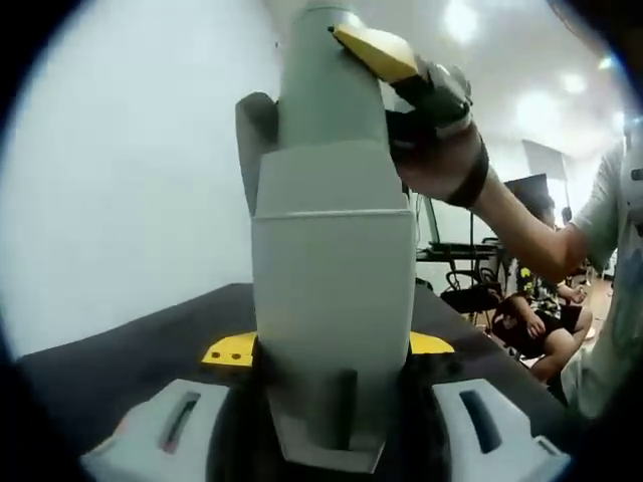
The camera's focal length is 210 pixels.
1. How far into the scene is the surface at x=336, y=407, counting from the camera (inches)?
3.1 inches
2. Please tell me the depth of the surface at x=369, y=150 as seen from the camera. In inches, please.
3.3 inches
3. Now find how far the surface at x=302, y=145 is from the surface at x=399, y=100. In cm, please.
15.1 centimeters
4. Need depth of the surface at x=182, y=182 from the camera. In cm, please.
48.3 centimeters
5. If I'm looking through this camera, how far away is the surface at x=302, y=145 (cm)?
8.9 centimeters
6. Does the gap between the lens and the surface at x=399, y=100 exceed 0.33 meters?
no
